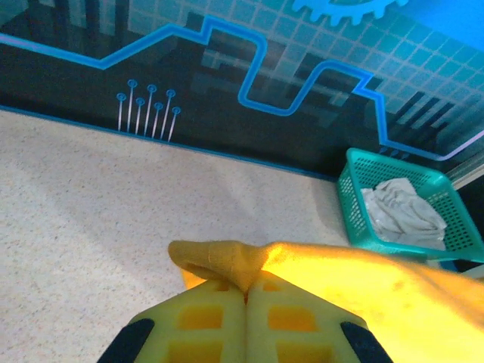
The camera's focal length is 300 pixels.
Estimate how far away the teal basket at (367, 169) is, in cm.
74.4
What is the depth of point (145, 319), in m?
0.06
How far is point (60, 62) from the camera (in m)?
0.52
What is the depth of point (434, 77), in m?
0.58
